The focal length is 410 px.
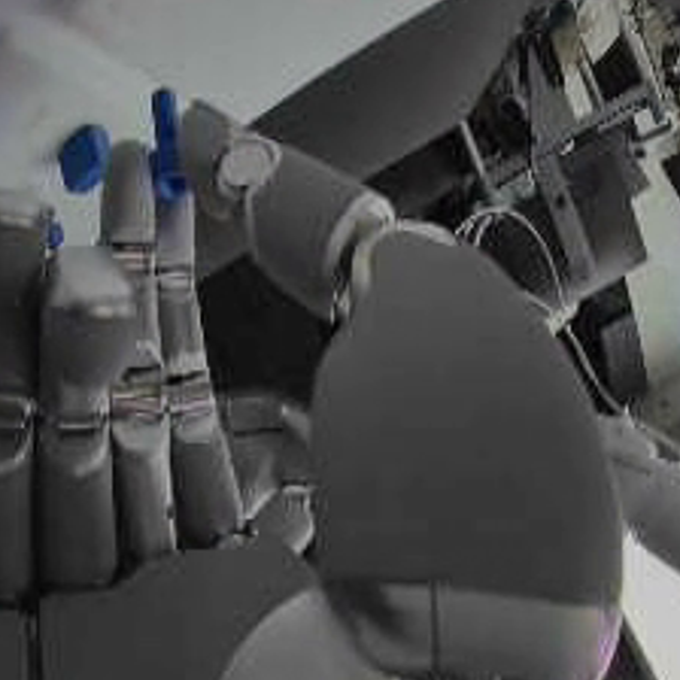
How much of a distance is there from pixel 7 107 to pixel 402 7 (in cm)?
20.8

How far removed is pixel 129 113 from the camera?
0.515 ft

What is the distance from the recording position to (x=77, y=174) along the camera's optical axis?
136 mm

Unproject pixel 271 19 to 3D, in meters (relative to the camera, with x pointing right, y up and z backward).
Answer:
(-0.025, 0.113, -0.156)

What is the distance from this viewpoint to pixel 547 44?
3.461ft

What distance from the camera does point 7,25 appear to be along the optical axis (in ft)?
0.253

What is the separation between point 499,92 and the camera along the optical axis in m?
1.171

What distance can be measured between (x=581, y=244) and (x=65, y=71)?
4.407 feet

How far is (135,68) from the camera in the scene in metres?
0.132

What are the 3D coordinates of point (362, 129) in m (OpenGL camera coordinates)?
(0.028, 0.171, -0.400)

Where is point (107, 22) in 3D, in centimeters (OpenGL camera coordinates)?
(-7.3, 8.5, -10.3)

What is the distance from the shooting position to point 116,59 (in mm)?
121

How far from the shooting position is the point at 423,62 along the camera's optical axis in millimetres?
307

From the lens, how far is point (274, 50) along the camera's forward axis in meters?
0.181
